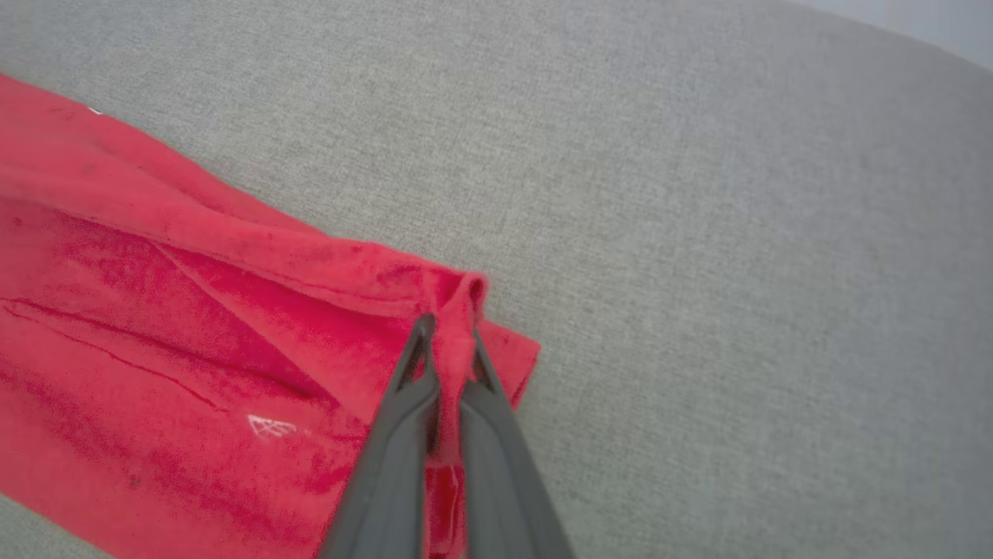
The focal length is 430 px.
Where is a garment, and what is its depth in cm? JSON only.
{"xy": [146, 338], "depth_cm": 17.5}
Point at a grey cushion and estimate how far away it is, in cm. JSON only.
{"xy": [702, 162], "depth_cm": 20.1}
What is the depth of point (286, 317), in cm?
16.5
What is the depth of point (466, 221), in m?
0.187
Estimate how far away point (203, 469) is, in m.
0.158
